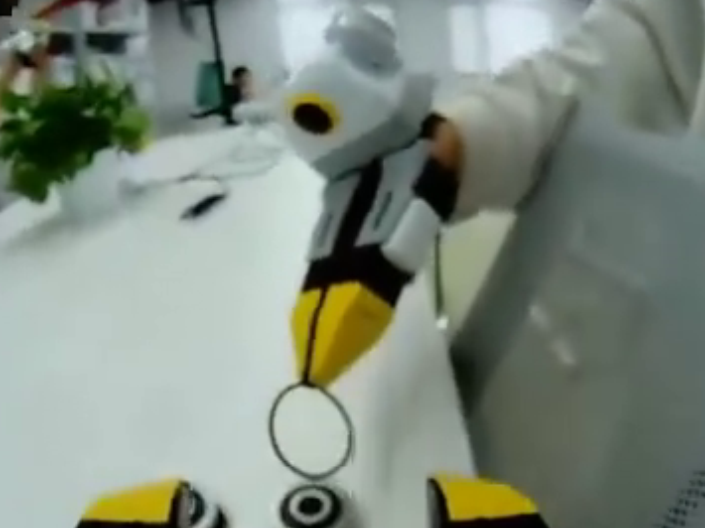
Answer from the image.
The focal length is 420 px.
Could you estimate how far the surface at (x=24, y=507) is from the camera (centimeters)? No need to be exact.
About 17 centimeters from the camera.

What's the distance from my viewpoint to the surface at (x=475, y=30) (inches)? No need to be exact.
I'd say 171 inches.

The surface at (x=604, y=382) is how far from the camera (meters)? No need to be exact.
0.18 meters.

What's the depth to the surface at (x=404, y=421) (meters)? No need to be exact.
0.26 meters, roughly.

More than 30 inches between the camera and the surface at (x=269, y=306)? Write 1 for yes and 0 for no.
0

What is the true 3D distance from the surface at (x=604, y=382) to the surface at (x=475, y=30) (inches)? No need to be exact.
Around 205 inches.

